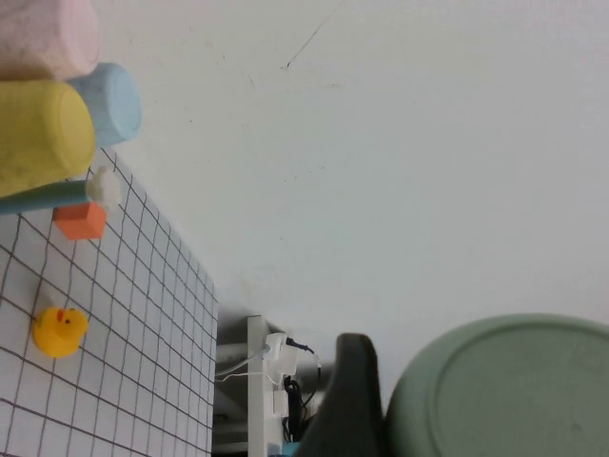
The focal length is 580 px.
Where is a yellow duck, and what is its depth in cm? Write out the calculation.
Pixel: (60, 329)
Endpoints: (56, 358), (62, 308)
Size in the image = sqrt((62 - 56)**2 + (358 - 308)**2) = 50 px
Physical size ~ 5.2 cm
Distance = focal length * physical size / size in the image = 580 * 5.2 / 50 = 60.3 cm
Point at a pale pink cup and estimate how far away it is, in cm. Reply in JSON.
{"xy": [48, 32], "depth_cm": 38.0}
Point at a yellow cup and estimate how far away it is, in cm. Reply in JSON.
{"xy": [38, 133], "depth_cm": 35.1}
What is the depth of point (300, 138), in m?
0.766
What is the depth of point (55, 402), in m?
0.600
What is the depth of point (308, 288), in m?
1.140
